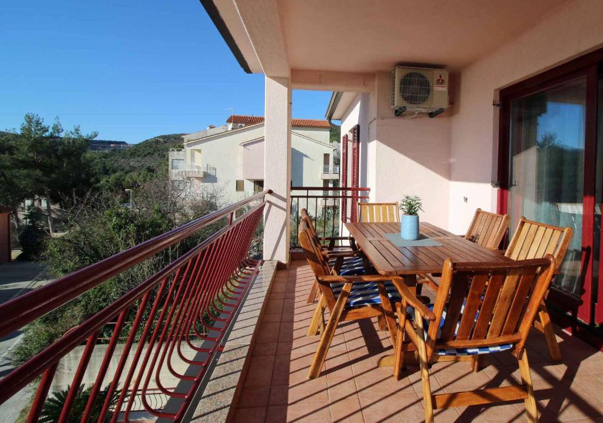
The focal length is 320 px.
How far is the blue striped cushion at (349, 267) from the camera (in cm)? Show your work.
Edge pixels: (330, 266), (365, 265)
Physical span: about 30.9 cm
Apparent span = sqrt((365 - 330)^2 + (266 - 265)^2) = 35 px
Distance from the camera = focal length * physical span / apparent span = 320 * 30.9 / 35 = 282.5 cm
